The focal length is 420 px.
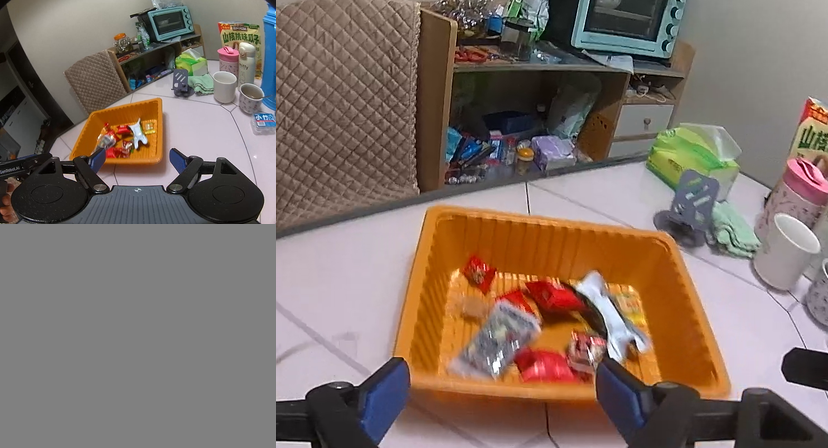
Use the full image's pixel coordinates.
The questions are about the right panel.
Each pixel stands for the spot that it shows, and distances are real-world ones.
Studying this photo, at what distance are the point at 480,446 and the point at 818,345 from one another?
18.55 inches

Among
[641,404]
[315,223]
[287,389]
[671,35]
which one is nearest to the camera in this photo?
[641,404]

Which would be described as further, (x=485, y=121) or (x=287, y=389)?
(x=485, y=121)

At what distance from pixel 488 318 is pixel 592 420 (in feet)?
0.433

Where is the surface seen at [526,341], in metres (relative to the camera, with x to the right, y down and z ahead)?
(-0.022, 0.105, 0.363)

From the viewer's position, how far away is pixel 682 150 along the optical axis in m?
0.698

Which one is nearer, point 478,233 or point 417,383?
point 417,383

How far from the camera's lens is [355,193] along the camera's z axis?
1059 millimetres

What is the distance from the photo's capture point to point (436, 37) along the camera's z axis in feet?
2.887

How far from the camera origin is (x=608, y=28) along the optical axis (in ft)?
3.937

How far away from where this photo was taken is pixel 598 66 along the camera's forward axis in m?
1.136

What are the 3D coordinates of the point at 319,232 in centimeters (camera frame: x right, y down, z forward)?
(-28.0, 0.6, 44.8)

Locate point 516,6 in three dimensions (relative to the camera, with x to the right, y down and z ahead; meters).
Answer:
(-0.093, -0.706, 1.207)

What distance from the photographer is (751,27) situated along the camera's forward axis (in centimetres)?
113.5

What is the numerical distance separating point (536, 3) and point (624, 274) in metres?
1.005

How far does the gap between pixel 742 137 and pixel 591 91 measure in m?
0.533

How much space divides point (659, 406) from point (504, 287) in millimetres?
364

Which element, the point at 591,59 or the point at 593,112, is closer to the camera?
the point at 591,59

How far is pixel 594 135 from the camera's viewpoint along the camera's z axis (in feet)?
4.578

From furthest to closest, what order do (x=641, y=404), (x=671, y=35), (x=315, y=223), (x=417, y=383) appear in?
(x=671, y=35), (x=315, y=223), (x=417, y=383), (x=641, y=404)

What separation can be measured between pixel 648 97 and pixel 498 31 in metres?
0.556

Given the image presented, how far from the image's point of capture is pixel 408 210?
1.706 feet

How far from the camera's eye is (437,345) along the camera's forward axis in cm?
35.3
